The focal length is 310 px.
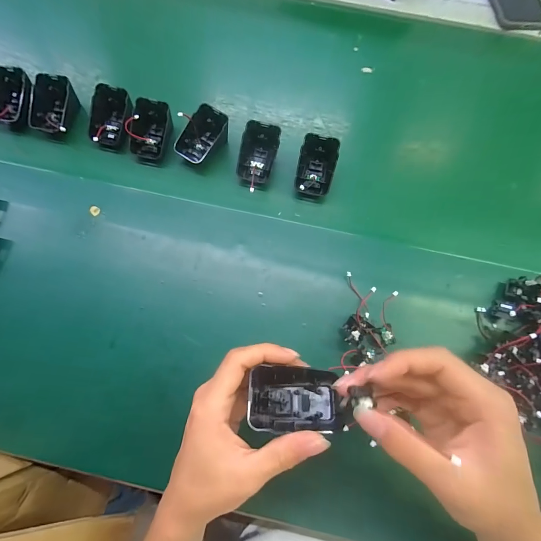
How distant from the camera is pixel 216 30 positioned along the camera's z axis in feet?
1.693

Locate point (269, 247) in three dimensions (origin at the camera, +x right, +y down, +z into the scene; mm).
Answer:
(-1, -26, 352)

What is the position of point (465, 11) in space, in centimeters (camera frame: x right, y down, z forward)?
(30.8, -40.9, 48.9)

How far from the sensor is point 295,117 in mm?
426

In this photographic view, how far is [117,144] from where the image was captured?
1.305 feet

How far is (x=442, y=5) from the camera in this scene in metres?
0.495

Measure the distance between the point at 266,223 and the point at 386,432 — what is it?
23.6 cm

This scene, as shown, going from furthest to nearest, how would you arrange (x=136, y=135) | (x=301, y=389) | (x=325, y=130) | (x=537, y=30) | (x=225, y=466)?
1. (x=537, y=30)
2. (x=325, y=130)
3. (x=136, y=135)
4. (x=301, y=389)
5. (x=225, y=466)

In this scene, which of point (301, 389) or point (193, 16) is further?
point (193, 16)

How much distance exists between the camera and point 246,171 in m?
0.385

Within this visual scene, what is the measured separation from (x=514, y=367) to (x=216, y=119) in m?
0.417

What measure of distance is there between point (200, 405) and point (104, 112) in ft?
1.259

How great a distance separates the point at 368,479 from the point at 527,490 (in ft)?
0.414

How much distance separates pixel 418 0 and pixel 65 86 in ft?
1.783

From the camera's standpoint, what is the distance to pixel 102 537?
0.278 meters

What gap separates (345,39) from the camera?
0.478 m

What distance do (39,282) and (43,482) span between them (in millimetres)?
211

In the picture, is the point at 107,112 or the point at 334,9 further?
the point at 334,9

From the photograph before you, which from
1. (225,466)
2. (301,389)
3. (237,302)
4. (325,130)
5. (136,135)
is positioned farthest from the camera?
(325,130)

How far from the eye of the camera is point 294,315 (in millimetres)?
338

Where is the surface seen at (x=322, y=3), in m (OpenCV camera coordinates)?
(0.084, -0.430, 0.498)

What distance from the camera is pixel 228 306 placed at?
1.106ft
